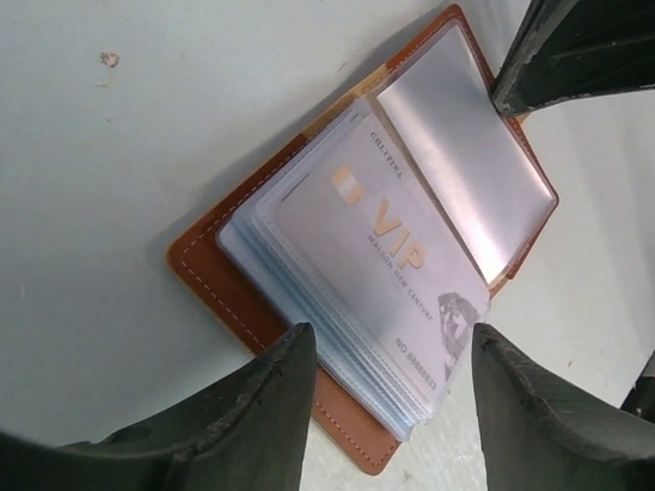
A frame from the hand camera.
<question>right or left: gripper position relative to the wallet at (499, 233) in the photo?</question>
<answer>Left.</answer>
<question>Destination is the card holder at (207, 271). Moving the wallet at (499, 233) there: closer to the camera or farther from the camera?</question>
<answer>Closer.</answer>
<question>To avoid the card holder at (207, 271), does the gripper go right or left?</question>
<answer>Right.</answer>
